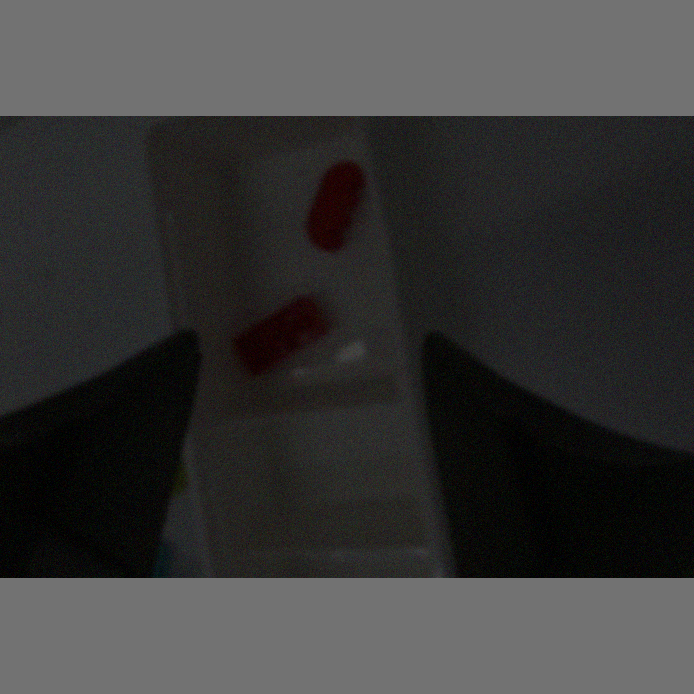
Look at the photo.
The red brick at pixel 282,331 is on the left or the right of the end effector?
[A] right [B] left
B
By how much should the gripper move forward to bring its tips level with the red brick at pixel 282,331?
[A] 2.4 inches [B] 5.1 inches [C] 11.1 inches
B
